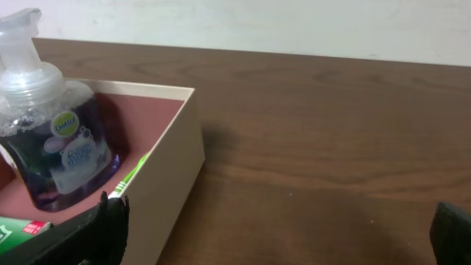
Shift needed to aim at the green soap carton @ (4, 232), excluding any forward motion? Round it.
left 21 centimetres and down 11 centimetres
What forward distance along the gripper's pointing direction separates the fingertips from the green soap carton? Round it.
10 centimetres
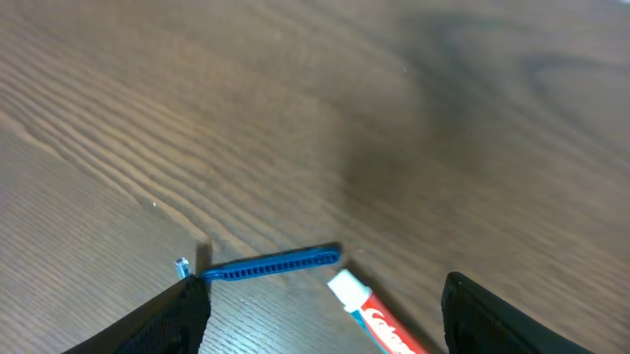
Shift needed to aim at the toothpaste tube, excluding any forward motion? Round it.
right 3 centimetres and down 10 centimetres
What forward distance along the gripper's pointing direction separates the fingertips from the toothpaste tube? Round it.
8 centimetres
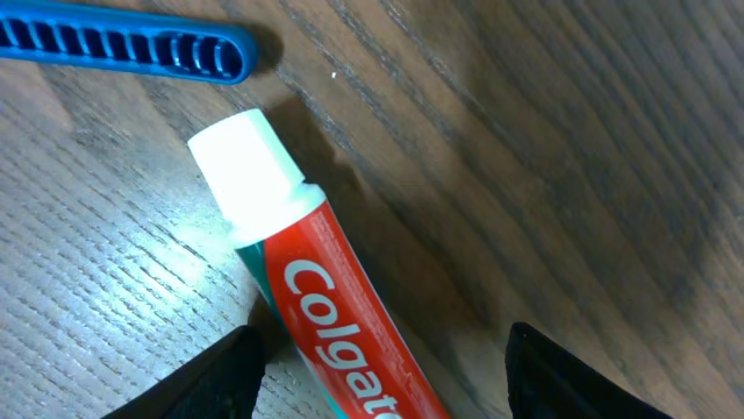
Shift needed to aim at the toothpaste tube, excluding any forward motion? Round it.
left 1 centimetre and up 3 centimetres
